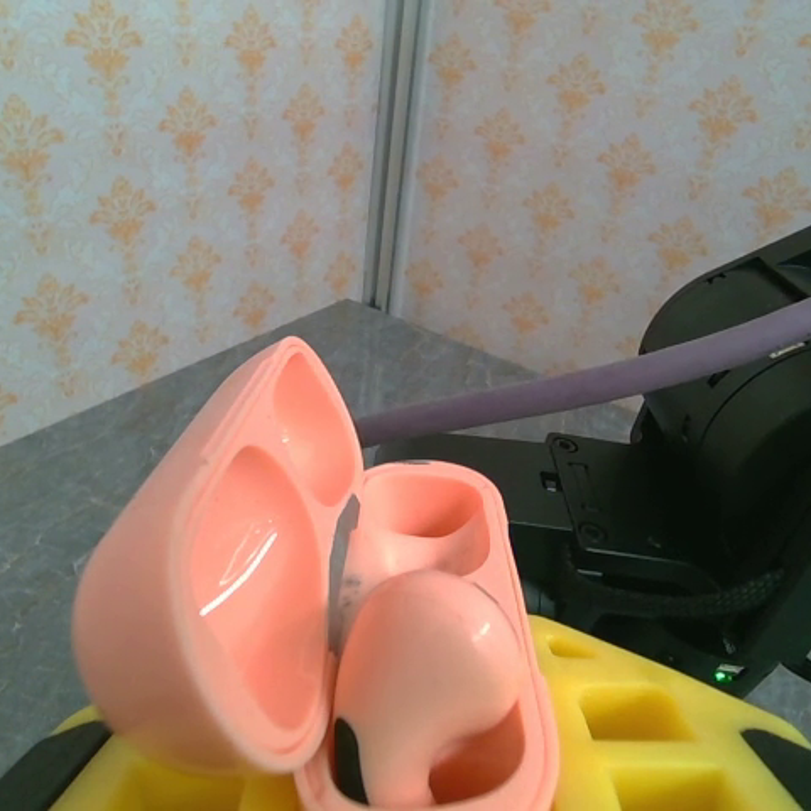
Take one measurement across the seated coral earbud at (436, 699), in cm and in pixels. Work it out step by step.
Physical size ≈ 1.6 cm
Edges: (339, 663), (497, 723)
Size in pixels = √((497 − 339)² + (723 − 663)²) = 169 px
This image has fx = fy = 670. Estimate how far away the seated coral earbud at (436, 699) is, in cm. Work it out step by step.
Depth = focal length × physical size ÷ size in pixels = 670 × 1.6 ÷ 169 = 6.3 cm
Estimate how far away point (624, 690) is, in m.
0.071
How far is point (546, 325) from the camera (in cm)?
77.0
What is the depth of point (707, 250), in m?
0.642
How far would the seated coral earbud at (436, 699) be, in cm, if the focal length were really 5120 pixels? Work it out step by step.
Depth = focal length × physical size ÷ size in pixels = 5120 × 1.6 ÷ 169 = 48.5 cm
